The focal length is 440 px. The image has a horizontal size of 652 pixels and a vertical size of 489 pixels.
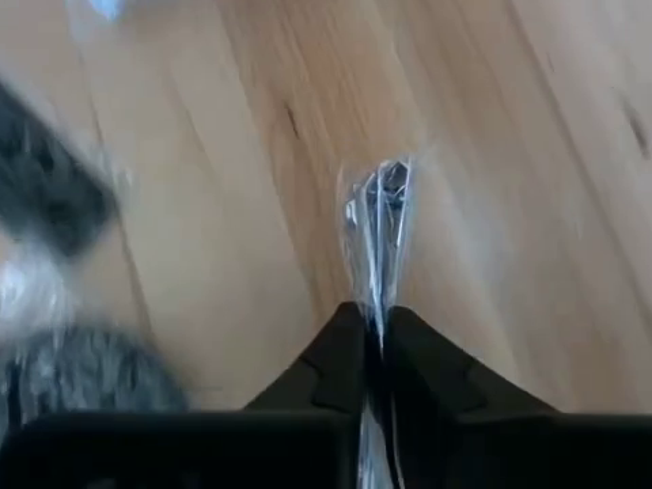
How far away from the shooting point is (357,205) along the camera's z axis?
0.113m

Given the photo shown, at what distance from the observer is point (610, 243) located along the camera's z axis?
0.347 feet

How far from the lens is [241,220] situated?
4.56 inches

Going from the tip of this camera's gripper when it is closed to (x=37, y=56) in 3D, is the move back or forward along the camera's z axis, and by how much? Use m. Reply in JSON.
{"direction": "forward", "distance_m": 0.018}

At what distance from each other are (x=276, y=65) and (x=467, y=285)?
77 millimetres

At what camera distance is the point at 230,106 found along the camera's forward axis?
11.9cm

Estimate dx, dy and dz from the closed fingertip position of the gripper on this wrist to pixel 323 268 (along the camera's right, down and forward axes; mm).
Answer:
(-13, -13, 4)

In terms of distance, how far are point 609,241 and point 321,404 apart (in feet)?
0.285

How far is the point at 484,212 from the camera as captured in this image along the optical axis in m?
0.110

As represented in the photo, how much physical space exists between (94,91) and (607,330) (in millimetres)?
149

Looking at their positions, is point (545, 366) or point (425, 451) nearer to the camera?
point (425, 451)

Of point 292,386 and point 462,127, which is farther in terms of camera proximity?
point 462,127

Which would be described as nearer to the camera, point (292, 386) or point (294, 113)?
point (292, 386)

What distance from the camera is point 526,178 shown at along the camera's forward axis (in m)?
0.109

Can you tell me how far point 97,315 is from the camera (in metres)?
0.116

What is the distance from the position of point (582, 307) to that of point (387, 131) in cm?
6.5

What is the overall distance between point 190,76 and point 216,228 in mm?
43

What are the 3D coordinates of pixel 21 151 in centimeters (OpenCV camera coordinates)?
(-8.5, -2.6, 12.3)

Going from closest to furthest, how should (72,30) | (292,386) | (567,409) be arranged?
(292,386) → (567,409) → (72,30)

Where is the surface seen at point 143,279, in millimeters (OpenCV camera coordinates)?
(-48, 9, 117)

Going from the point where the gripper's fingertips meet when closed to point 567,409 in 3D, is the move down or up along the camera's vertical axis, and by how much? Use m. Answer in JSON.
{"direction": "down", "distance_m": 0.020}

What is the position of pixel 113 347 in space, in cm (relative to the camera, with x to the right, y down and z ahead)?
(-5.4, 2.6, 11.1)

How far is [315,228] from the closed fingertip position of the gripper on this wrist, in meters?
0.028

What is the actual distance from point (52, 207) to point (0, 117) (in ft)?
0.102

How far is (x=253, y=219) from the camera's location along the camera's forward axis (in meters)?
0.116

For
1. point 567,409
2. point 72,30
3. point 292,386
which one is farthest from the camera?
point 72,30

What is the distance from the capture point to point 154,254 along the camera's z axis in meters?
0.117
